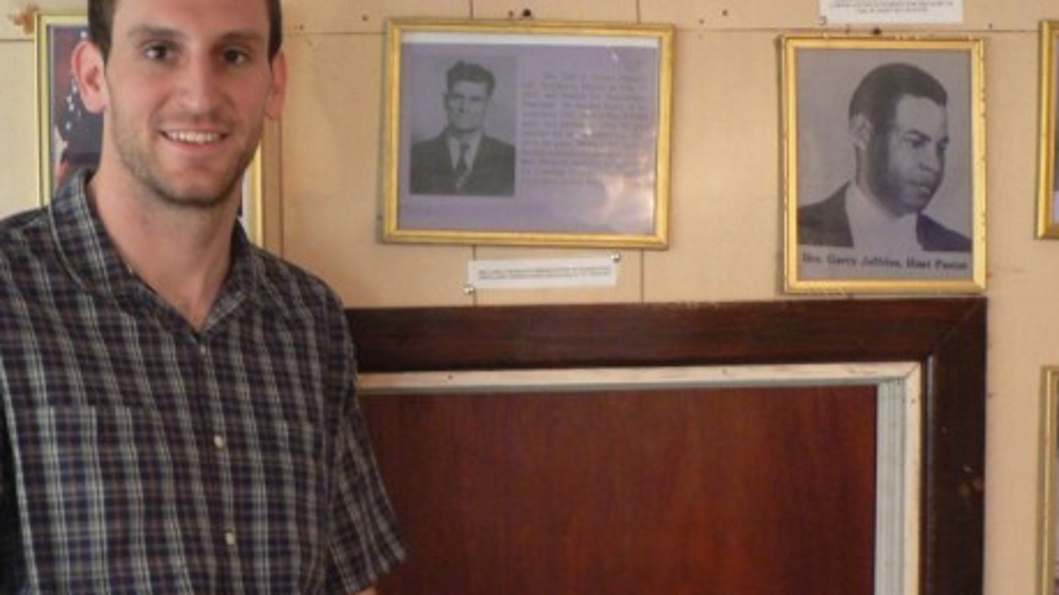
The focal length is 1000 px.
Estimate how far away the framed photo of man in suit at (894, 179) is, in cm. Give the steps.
Edges: (873, 35), (873, 294)
True size: about 37.4 cm
Apparent size = 294 - 35 = 259 px
Distance = focal length * true size / apparent size = 1000 * 37.4 / 259 = 144.4 cm
